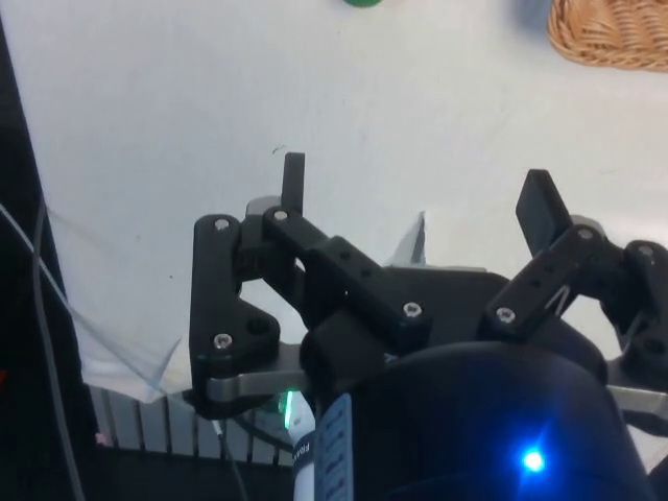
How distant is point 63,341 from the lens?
2.583ft

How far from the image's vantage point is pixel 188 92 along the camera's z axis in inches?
21.43

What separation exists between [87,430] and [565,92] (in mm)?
776

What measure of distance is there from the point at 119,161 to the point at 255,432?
1.427 ft

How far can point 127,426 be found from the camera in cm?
90.9

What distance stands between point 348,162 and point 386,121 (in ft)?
0.178

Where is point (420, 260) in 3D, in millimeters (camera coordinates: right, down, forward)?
(86, -1, 648)

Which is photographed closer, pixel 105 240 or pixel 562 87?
pixel 562 87

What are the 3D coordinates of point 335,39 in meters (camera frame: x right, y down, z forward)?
(0.000, -0.176, 0.505)

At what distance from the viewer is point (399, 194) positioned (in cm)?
60.4

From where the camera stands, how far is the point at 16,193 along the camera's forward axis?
0.637 meters

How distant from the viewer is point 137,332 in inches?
30.13

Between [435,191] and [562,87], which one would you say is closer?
[562,87]

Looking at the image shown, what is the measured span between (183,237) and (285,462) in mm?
418

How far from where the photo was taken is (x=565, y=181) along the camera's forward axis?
1.910 feet

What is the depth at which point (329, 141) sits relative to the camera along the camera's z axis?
56.9cm

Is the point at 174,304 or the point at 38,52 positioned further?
the point at 174,304

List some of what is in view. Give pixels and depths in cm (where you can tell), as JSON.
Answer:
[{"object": "ball", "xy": [363, 3]}, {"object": "basket", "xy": [615, 31], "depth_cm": 45.1}]
